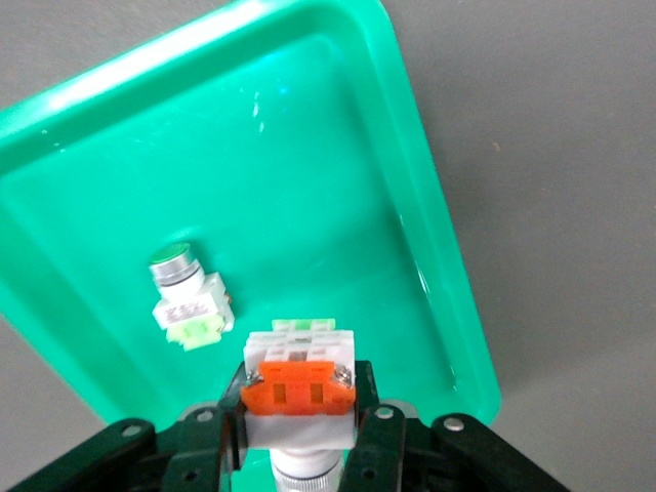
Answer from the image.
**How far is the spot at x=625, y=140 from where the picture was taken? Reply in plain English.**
It's about 25.0 cm away.

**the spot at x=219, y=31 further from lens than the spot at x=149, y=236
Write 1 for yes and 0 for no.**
0

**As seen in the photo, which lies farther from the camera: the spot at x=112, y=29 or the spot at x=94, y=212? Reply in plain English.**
The spot at x=94, y=212 sits farther back.

